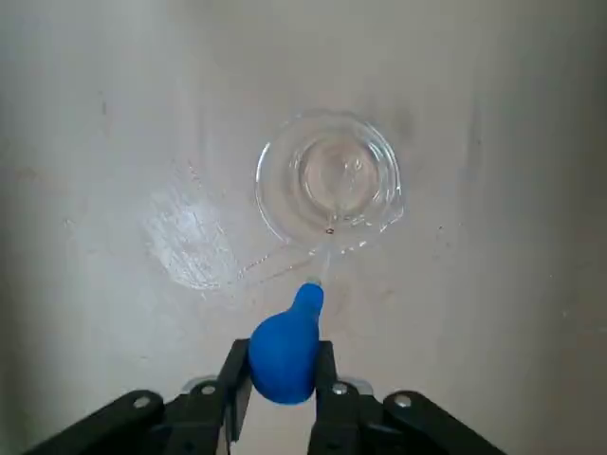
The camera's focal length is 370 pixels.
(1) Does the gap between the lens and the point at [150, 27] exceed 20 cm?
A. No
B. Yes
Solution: B
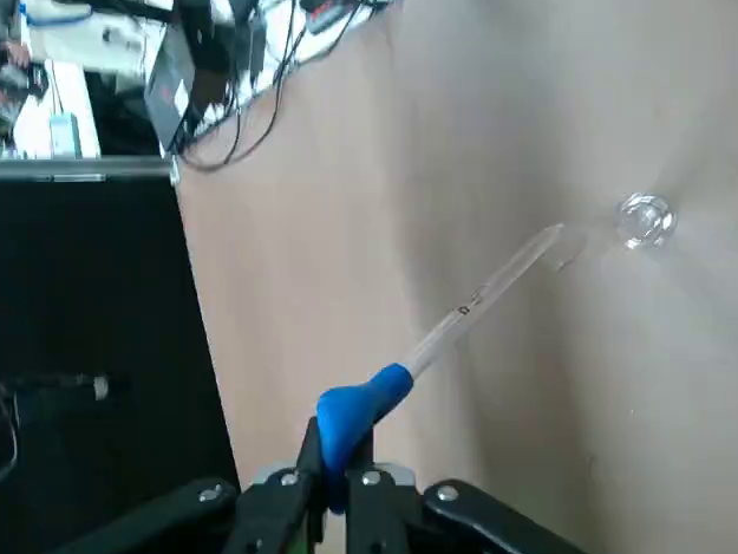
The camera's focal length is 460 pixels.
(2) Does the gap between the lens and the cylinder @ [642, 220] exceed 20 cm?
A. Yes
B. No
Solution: A
